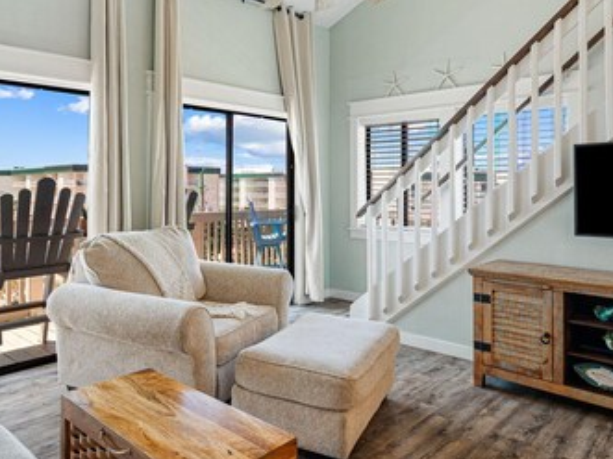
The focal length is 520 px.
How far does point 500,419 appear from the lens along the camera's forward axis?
2.97 meters

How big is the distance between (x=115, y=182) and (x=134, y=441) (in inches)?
89.9

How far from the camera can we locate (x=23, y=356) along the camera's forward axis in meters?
3.47

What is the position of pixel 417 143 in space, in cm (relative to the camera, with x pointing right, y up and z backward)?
(102, 84, -510)

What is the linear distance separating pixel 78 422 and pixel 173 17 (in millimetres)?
3046

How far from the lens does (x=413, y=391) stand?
129 inches

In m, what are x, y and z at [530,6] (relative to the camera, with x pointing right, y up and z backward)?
(1.77, 1.82, -4.33)

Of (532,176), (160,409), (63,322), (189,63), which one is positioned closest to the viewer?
(160,409)

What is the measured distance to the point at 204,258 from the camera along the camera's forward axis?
4.99 metres

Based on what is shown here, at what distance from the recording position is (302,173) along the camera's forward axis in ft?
17.0

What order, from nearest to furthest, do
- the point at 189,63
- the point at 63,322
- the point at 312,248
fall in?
the point at 63,322, the point at 189,63, the point at 312,248

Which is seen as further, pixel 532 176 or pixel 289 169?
pixel 289 169

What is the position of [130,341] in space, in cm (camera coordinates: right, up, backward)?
(-88, -55, -251)

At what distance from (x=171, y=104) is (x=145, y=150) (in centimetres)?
41

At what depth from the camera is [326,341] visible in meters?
2.62

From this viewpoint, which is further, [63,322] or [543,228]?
[543,228]

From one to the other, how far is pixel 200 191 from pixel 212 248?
0.63m

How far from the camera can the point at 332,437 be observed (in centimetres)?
236

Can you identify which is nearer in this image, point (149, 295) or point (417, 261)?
point (149, 295)

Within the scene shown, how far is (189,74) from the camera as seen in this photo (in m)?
4.15

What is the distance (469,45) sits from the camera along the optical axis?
182 inches

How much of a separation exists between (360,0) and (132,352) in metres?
4.20

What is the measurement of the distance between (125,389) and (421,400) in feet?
5.95
